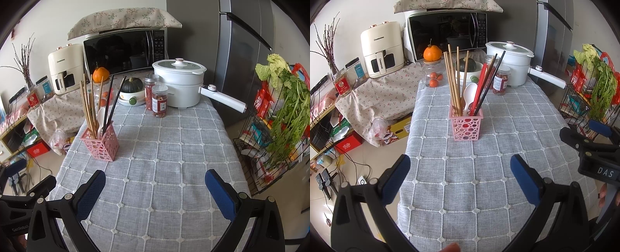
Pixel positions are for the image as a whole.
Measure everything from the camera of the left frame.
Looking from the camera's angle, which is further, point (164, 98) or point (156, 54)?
point (156, 54)

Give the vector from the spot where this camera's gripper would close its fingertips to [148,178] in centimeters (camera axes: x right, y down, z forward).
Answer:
(-2.1, 7.1, 16.6)

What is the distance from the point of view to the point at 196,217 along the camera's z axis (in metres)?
0.211

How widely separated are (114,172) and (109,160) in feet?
0.144

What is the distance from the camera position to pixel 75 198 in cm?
6.2

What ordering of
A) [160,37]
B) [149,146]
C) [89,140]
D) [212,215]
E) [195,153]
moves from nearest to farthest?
[212,215], [89,140], [195,153], [149,146], [160,37]

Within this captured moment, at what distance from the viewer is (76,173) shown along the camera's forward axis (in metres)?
0.295

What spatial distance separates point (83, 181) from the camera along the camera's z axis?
0.921 feet

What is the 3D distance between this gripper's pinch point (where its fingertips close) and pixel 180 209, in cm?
17.4

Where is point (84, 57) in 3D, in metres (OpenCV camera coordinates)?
(-0.356, -0.399, 0.422)

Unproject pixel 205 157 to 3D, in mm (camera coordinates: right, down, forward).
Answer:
(146, 63, 331)

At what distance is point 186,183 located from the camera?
280 millimetres

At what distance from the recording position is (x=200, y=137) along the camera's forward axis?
38.6 centimetres

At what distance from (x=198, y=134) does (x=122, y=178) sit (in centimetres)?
28.0

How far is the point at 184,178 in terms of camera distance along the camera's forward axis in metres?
0.290

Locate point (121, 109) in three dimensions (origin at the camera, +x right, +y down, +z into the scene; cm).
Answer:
(-15.8, -12.2, 51.5)

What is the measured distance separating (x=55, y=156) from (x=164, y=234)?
37.94 inches

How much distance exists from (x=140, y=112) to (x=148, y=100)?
0.064 meters

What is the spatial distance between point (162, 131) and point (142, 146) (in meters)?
0.092

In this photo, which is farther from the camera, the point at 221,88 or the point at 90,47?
the point at 221,88

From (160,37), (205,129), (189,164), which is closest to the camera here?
(189,164)

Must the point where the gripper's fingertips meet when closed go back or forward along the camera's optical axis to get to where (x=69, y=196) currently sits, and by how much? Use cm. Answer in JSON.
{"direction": "back", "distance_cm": 6.8}

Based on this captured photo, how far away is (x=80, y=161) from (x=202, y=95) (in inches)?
24.75

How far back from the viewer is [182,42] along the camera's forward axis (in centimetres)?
62.3

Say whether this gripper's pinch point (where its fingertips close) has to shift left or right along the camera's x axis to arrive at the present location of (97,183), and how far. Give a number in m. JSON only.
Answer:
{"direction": "left", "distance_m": 0.051}

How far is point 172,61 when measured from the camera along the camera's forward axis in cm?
49.0

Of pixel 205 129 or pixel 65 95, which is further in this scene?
pixel 65 95
